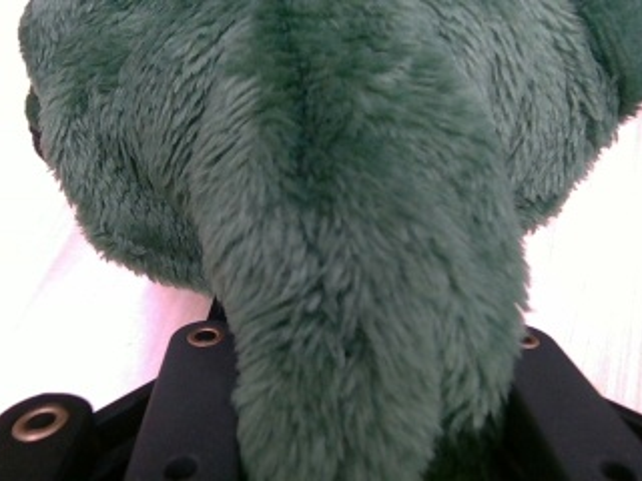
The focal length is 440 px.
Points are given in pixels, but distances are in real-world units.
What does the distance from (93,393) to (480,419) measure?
0.169m

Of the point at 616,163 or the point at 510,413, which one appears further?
the point at 616,163

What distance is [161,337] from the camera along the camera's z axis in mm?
190

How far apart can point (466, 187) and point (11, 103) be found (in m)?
0.253

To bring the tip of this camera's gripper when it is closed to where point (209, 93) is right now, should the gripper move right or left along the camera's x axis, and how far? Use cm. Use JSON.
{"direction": "left", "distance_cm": 2.1}

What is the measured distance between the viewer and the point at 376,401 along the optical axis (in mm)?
59

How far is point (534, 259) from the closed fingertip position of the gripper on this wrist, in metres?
0.152

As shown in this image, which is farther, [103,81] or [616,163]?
[616,163]

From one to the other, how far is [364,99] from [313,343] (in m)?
0.036

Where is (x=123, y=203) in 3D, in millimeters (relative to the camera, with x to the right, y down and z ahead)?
(-38, -7, 81)

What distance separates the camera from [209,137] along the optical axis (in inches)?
2.66

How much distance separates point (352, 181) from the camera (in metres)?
0.063

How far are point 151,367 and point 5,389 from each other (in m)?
0.061

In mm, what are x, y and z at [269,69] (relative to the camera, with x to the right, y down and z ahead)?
(-8, -26, 66)

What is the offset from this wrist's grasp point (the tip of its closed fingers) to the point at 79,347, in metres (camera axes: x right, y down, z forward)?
(-0.109, 0.039, 0.070)

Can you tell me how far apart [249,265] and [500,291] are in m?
0.039

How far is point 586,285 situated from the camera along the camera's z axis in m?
0.223

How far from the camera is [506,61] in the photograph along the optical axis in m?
0.079

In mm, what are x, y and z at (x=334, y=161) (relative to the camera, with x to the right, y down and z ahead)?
(2, -12, 64)

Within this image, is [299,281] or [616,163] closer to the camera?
[299,281]

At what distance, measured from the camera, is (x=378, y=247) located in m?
0.062

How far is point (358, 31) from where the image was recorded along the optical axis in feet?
0.224

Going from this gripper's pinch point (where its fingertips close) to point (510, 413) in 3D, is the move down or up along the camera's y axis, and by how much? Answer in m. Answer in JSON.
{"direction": "down", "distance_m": 0.019}

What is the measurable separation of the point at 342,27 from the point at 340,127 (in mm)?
17

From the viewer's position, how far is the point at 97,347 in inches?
7.29
